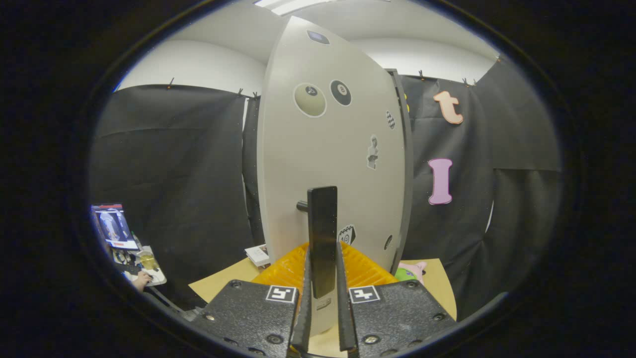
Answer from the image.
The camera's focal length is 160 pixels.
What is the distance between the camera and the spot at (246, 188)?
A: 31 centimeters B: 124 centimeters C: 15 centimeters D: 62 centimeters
B
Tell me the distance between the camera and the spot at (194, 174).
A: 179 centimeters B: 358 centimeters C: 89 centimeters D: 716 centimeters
C
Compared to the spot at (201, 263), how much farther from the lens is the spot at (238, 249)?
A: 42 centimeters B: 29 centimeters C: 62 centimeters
B
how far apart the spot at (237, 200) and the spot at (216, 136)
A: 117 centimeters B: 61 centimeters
B
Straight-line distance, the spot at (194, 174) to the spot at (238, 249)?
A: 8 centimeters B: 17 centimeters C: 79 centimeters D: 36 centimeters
C
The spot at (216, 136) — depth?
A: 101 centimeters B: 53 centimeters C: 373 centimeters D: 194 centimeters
A
